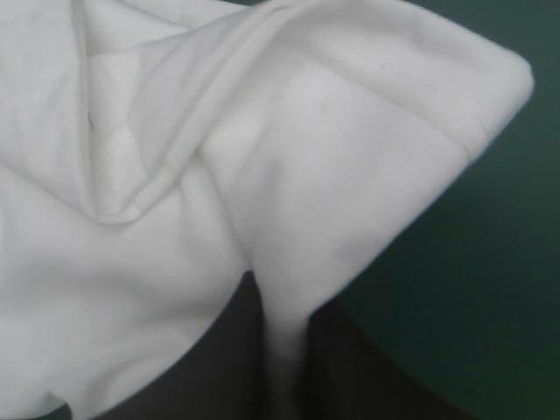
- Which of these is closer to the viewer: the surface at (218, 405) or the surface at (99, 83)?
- the surface at (218, 405)
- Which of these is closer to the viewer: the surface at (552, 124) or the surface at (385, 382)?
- the surface at (385, 382)
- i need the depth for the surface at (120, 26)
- 16.4 cm
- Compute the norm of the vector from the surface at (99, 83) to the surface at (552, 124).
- 16.3 cm
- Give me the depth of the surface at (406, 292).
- 17.4 cm
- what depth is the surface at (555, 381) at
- 16.7 cm
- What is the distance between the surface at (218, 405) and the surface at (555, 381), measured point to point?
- 16.2 cm
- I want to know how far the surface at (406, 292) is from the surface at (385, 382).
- 11.0 cm
